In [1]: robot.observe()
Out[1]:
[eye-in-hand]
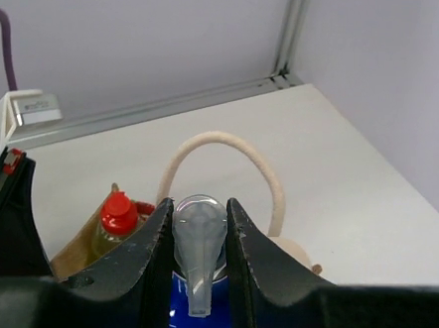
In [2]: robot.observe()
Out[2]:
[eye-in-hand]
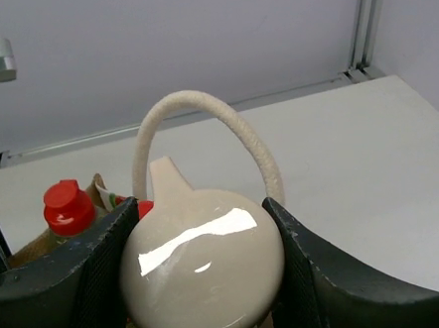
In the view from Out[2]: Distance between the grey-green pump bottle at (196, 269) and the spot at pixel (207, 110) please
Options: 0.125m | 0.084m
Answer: 0.125m
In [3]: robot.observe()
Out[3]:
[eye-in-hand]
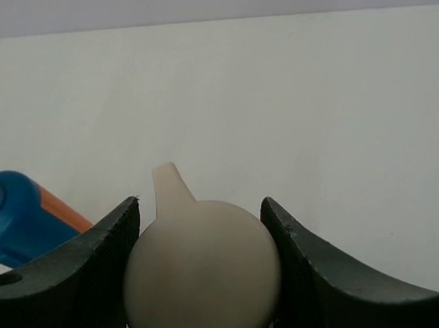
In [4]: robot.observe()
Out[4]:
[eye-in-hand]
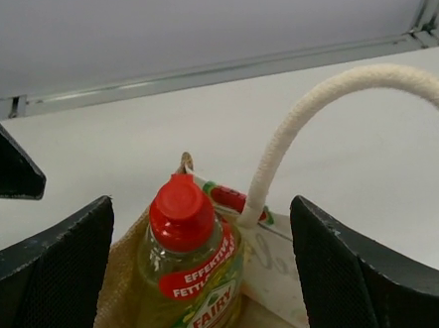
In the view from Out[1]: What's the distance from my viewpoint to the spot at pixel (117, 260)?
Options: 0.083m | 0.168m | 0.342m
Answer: 0.083m
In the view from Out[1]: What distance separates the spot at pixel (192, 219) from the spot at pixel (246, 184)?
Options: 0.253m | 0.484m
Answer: 0.484m
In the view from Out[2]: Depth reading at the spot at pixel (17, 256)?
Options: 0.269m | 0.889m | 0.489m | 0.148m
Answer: 0.269m
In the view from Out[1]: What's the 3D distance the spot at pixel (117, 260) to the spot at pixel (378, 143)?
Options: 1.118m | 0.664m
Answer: 0.664m
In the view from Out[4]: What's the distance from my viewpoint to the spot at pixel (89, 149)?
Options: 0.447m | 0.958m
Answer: 0.447m
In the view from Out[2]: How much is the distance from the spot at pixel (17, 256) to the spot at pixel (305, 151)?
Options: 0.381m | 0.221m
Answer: 0.381m
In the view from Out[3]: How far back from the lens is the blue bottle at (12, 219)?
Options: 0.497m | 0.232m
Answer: 0.232m
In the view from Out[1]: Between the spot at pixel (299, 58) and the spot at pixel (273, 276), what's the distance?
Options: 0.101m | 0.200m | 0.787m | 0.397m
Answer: 0.787m
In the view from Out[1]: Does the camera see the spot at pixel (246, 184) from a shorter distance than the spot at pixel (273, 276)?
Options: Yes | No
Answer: No
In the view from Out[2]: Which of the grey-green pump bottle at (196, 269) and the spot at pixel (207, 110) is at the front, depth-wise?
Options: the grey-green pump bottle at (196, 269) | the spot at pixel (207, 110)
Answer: the grey-green pump bottle at (196, 269)
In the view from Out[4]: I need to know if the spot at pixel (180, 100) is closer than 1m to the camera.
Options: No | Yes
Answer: Yes
